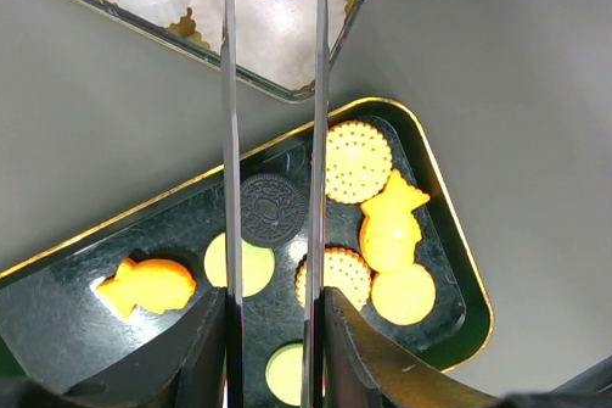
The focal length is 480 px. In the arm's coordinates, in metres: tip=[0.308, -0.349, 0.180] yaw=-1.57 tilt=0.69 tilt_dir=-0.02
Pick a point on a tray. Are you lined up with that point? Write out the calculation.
Tray: at (37, 322)
Spot straight below the gripper: (272, 225)
Error right in the picture ≈ -0.162 m
Error up in the picture ≈ -0.068 m
Picture right, in the arm's axes = (cos(yaw), sin(yaw)) = (cos(-1.57), sin(-1.57)) = (0.001, -1.000)
Picture up, in the arm's axes = (-sin(yaw), cos(yaw)) = (1.000, 0.001)
Move = error right × picture right + error up × picture up = -0.162 × (0.001, -1.000) + (-0.068) × (1.000, 0.001) = (-0.068, 0.162) m
Goal = tip + move = (0.308, -0.349) + (-0.068, 0.162) = (0.240, -0.187) m
Distance to move = √((-0.068)² + 0.162²) = 0.176 m
Lined up (within 0.02 m)? 0.176 ≥ 0.02, so no
